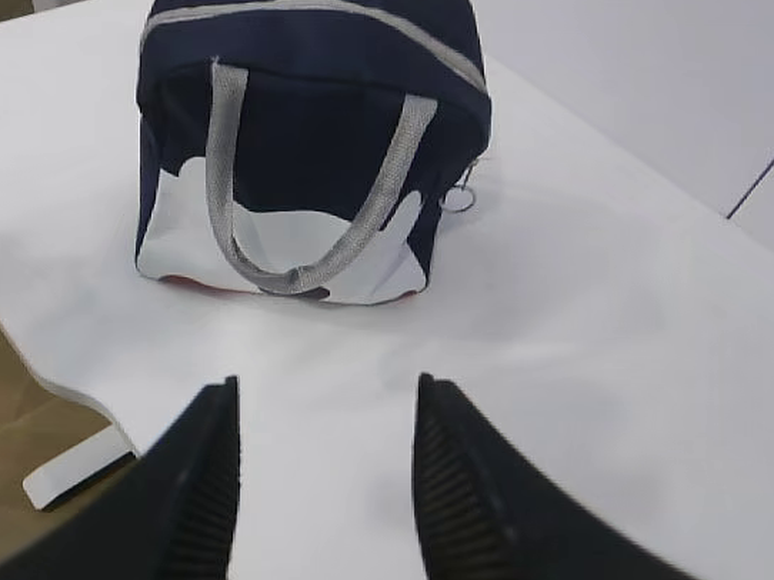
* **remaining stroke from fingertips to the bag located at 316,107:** 31.2 centimetres
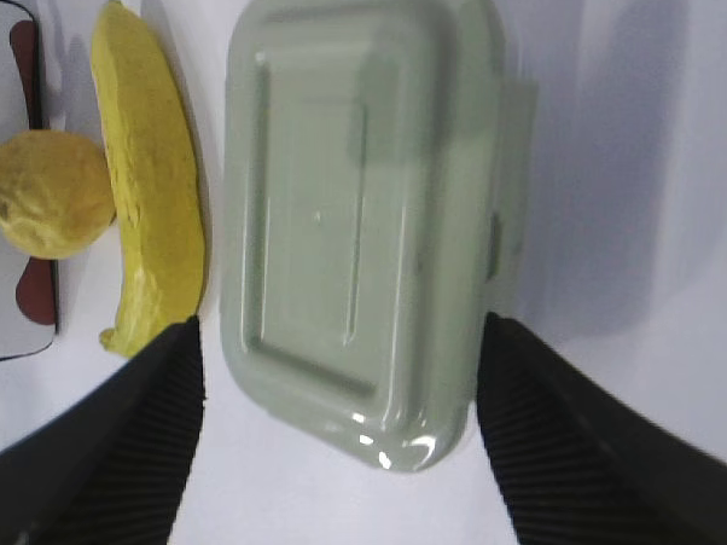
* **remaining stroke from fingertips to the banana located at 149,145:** 18.8 centimetres
